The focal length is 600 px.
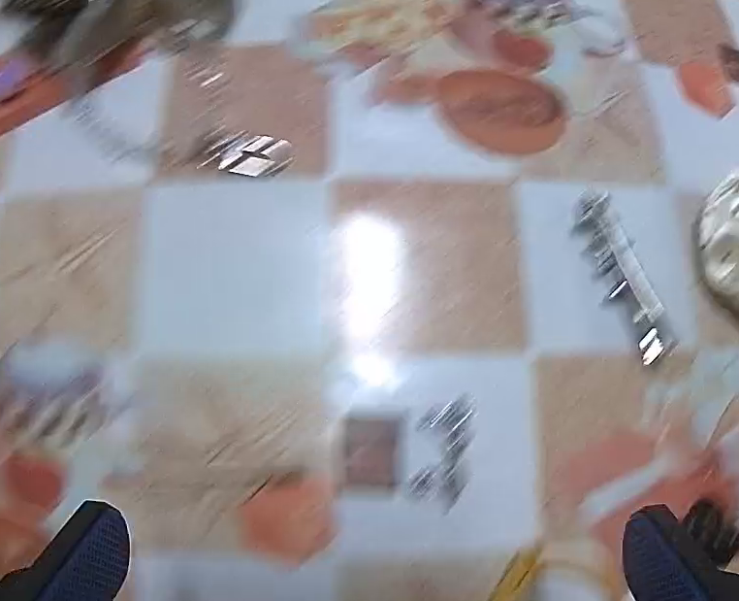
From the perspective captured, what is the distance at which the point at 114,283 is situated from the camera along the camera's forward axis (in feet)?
0.65

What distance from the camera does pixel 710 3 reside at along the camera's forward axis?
249 mm

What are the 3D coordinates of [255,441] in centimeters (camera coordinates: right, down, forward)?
(-3.6, 4.4, 18.4)

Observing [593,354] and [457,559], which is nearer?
[457,559]

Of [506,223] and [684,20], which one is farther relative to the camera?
[684,20]

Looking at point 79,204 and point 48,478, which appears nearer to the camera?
point 48,478

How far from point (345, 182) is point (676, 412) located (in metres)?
0.14

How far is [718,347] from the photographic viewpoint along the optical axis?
7.79 inches

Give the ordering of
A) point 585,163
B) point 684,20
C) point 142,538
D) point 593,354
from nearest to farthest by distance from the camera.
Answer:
point 142,538 < point 593,354 < point 585,163 < point 684,20

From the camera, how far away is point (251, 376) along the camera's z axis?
0.622 feet

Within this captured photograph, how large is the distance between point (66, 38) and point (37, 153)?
0.158 feet

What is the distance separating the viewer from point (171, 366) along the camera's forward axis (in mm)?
190

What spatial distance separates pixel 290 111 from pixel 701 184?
16.7 cm

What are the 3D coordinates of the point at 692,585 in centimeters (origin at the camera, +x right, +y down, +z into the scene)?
(4.9, 4.2, 7.4)

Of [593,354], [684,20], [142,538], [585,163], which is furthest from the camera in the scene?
[684,20]

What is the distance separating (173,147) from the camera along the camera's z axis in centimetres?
21.2

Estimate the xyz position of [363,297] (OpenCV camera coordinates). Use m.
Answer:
(-0.002, -0.001, 0.198)

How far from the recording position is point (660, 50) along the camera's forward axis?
0.23 m

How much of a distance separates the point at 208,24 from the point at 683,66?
0.694ft

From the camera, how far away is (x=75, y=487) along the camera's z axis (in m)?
0.18

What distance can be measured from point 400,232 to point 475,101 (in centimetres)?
6.4

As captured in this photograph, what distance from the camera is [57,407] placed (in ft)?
0.60

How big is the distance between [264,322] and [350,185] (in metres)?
0.06
